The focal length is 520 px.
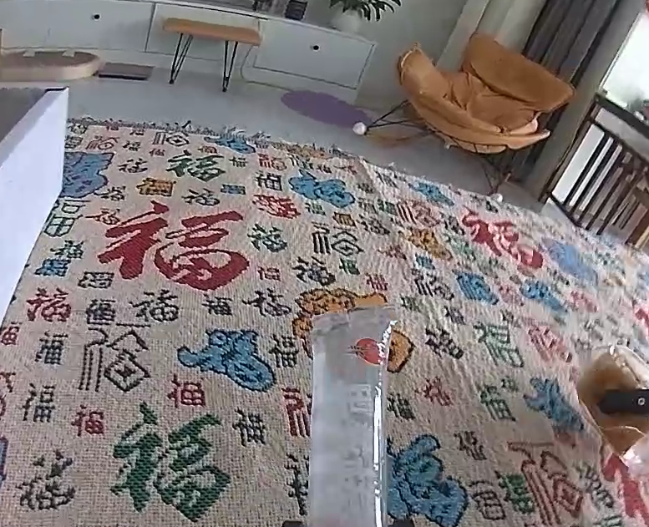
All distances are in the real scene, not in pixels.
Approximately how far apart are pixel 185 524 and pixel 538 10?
3.080m

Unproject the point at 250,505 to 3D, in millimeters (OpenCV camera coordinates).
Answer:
(-39, 122, 239)

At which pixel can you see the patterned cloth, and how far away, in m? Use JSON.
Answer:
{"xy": [172, 266], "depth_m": 0.385}

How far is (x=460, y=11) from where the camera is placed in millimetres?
2786

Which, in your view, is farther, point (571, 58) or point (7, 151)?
point (571, 58)

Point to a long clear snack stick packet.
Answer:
(349, 417)

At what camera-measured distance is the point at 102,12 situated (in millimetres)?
2333

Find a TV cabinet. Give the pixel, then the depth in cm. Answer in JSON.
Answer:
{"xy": [116, 23], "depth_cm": 238.4}

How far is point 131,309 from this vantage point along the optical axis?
12.99 inches

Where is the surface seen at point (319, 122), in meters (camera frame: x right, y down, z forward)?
(-0.028, -0.685, 2.414)

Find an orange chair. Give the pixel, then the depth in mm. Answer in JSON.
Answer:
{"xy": [481, 91], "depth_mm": 2351}

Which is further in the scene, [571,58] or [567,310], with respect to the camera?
[571,58]

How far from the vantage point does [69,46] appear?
2.389 meters

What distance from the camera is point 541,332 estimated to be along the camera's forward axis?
479mm

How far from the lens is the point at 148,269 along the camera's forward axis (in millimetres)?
373

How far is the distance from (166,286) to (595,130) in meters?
2.567

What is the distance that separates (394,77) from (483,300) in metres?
2.658

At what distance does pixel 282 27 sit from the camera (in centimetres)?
257.8

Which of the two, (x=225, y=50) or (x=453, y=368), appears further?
(x=225, y=50)

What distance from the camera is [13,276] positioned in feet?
1.006

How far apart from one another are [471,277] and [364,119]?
86.15 inches
